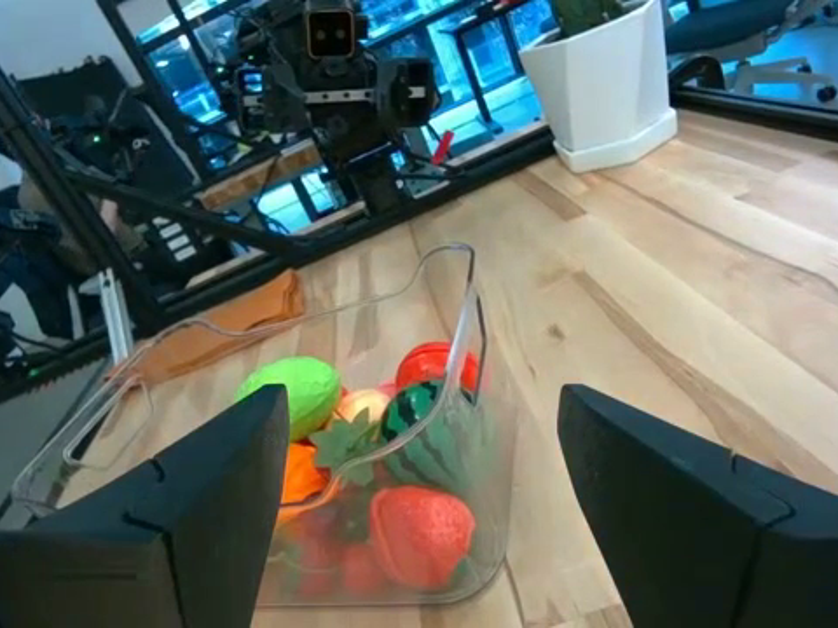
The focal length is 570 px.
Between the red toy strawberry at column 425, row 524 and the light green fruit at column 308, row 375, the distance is 110 millimetres.
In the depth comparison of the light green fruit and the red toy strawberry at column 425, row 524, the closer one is the red toy strawberry.
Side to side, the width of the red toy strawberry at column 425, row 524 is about 45 millimetres.
